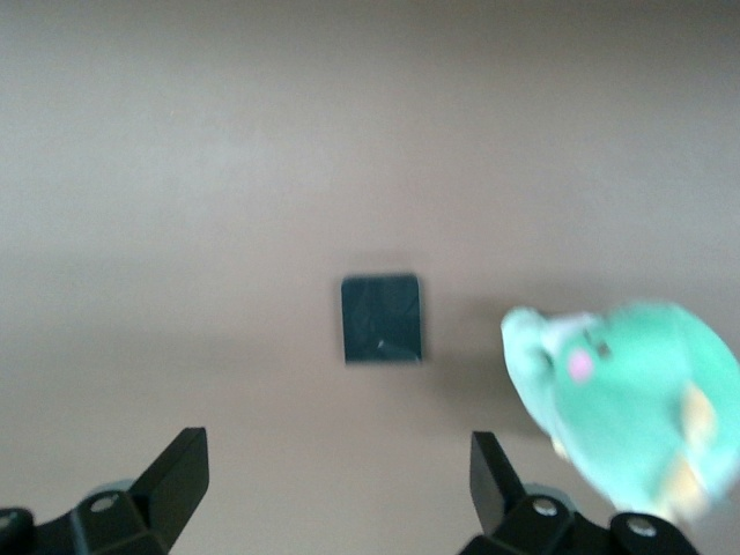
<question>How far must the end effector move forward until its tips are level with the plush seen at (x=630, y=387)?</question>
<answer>Around 8.6 cm.</answer>
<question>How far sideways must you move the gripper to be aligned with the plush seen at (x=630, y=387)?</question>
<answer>15.8 cm right.</answer>
